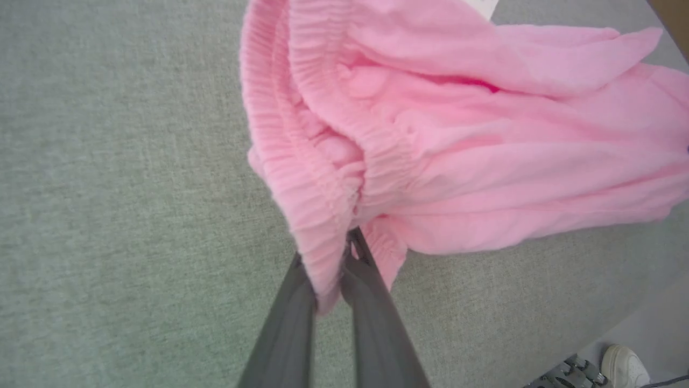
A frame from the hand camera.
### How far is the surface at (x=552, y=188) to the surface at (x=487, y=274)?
My estimate is 6.2 cm.

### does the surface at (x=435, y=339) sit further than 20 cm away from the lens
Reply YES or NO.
NO

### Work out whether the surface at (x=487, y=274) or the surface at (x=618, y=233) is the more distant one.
The surface at (x=618, y=233) is the more distant one.

